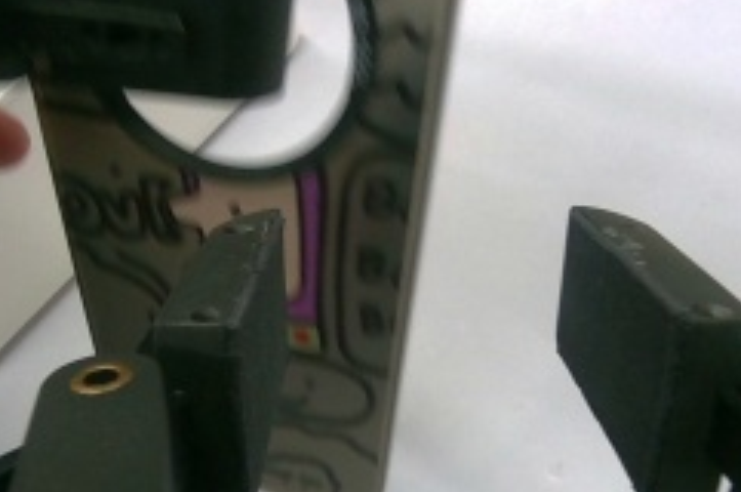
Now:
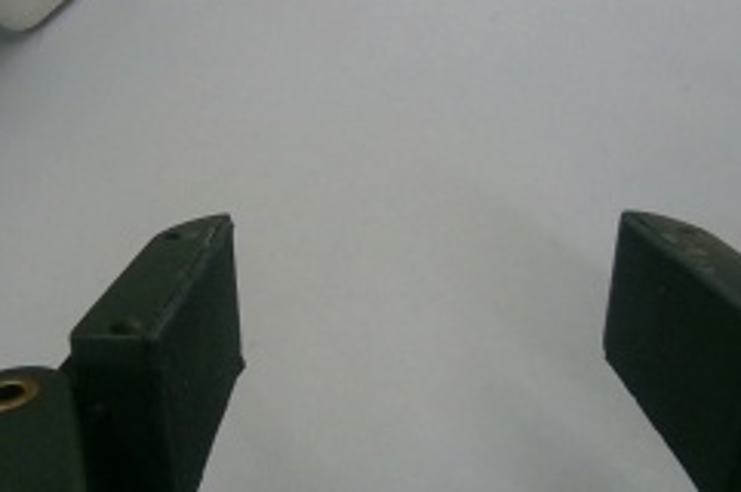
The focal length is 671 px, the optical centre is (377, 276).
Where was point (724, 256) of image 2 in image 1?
on the gripper
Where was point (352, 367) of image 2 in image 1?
out of view
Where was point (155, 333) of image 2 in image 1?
on the gripper
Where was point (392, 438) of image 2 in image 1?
out of view
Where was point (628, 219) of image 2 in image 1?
on the gripper
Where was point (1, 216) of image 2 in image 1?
out of view
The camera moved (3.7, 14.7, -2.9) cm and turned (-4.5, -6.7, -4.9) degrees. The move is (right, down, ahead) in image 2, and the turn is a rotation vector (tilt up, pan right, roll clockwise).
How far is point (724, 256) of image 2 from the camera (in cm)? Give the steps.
Same point in image 1: it moves with the camera, so can't triangulate
Estimated depth ≈ 8.9 cm
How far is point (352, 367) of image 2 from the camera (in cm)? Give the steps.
Same point in image 1: out of view, so can't triangulate
Estimated depth ≈ 19.2 cm
